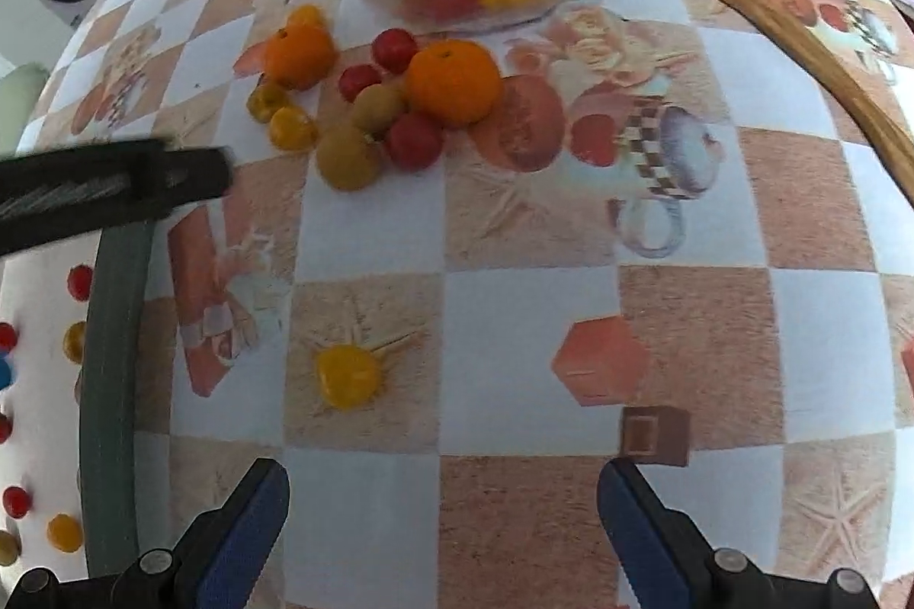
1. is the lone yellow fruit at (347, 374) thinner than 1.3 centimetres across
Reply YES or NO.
NO.
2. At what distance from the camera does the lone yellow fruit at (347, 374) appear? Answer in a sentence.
Looking through the camera, the lone yellow fruit at (347, 374) is about 15.9 centimetres away.
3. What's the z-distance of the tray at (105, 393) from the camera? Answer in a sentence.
The tray at (105, 393) sits 17.9 centimetres from the camera.
